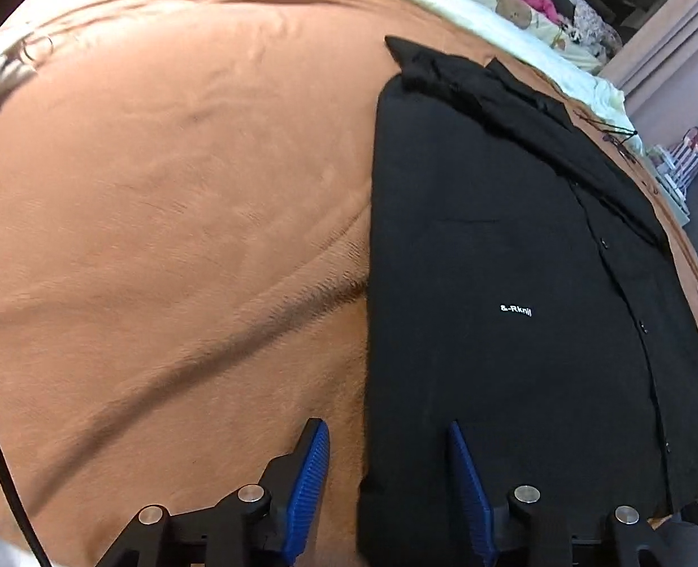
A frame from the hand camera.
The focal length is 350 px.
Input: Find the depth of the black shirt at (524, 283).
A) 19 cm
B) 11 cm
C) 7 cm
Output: A)
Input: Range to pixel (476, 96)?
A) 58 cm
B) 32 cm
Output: B)
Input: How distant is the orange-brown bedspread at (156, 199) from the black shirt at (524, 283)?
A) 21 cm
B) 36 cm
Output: A)
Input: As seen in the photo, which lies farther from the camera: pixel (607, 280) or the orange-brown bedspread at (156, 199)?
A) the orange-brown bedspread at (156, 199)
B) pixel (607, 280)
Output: B)
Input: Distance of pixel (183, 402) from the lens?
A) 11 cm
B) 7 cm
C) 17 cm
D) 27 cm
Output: A)
